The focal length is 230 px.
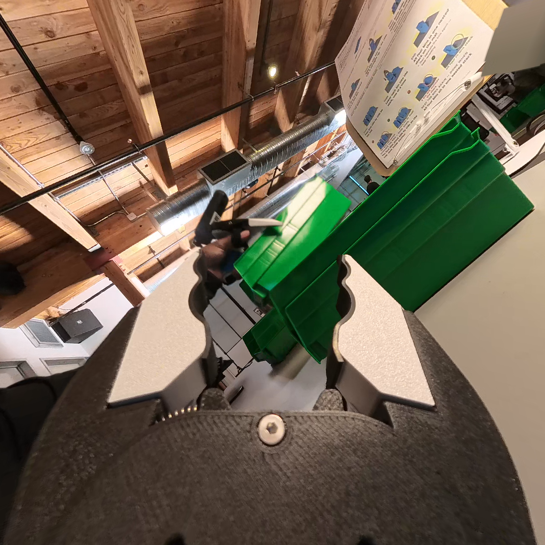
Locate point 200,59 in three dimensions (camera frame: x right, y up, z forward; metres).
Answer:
(-0.790, 2.334, 2.509)

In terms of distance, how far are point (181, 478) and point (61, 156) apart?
324.2cm

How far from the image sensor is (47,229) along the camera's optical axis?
8.995ft

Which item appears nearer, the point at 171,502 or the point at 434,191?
the point at 171,502

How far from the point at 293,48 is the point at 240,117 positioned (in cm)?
130.6

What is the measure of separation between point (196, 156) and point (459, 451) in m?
4.18

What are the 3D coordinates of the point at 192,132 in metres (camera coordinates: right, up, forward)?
(-1.118, 1.947, 3.178)

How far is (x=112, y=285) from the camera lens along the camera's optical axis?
12.566ft

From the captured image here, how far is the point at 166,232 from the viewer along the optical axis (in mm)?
3003

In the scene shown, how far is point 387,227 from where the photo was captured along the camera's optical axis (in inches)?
9.65

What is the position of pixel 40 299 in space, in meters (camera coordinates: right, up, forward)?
(-2.844, -0.325, 2.799)

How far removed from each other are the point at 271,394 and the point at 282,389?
3.4cm

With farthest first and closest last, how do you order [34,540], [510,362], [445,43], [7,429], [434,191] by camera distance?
[445,43] → [7,429] → [434,191] → [510,362] → [34,540]

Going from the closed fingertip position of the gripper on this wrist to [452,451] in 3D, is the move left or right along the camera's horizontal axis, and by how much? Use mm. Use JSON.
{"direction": "right", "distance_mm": 42}

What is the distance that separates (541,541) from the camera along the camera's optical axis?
75 mm

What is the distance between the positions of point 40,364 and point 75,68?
311.4 centimetres

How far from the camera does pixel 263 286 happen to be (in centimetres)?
39.3

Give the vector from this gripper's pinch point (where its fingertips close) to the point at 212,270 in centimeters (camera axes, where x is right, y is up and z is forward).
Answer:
(-12.0, -1.0, 31.1)

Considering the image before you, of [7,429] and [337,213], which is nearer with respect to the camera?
[7,429]

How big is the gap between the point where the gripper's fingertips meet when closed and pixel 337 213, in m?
0.34

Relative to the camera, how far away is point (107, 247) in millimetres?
3123

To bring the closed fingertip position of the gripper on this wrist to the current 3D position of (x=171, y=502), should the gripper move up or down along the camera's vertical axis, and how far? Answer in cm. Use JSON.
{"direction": "down", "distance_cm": 5.6}

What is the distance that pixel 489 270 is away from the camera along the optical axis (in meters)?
0.21

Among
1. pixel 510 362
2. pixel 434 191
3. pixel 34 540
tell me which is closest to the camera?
pixel 34 540

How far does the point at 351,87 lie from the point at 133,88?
2.20m

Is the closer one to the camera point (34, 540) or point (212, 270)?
point (34, 540)

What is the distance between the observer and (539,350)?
12.3cm
